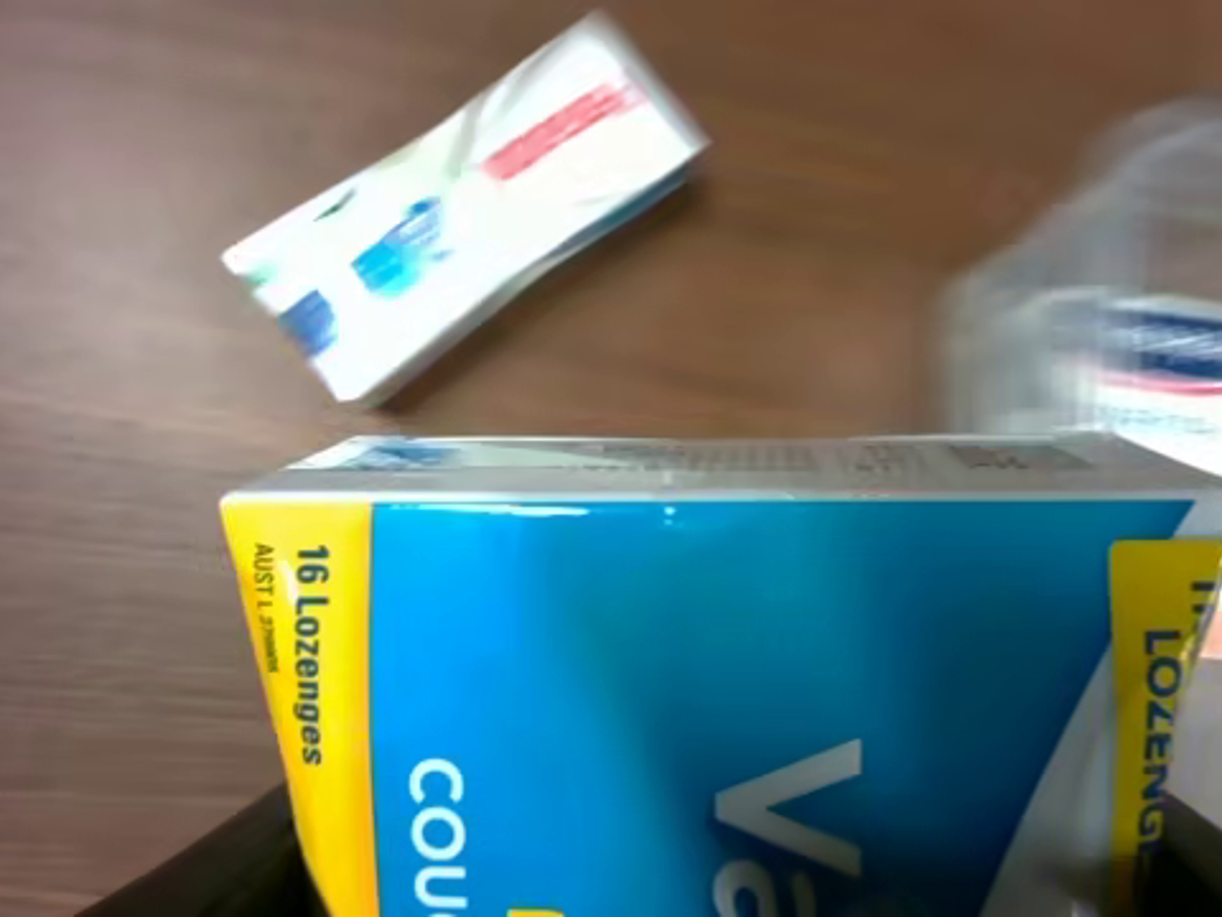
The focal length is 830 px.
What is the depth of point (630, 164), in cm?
23.2
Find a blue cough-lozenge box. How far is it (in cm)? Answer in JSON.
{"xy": [701, 678], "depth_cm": 6.3}
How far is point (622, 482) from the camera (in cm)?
6.4
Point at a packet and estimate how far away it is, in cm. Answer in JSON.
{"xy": [383, 268], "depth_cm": 21.5}
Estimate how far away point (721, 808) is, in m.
0.065
